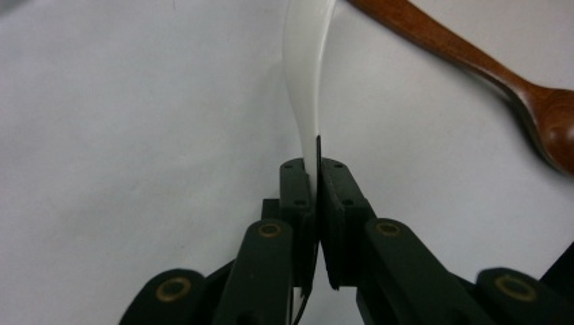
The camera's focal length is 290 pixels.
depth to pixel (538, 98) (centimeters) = 14
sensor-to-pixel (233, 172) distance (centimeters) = 12
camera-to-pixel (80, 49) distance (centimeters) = 11
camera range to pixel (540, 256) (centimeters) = 15
